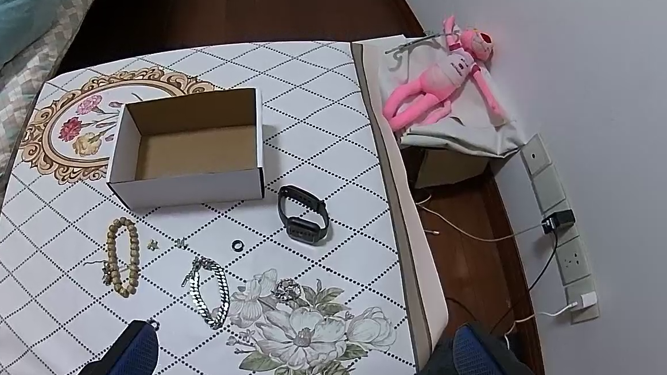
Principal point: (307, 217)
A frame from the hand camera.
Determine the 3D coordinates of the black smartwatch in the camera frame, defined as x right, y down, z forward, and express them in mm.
(-1, 9, 383)
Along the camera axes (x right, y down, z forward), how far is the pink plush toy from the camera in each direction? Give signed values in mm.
(334, -343, 824)
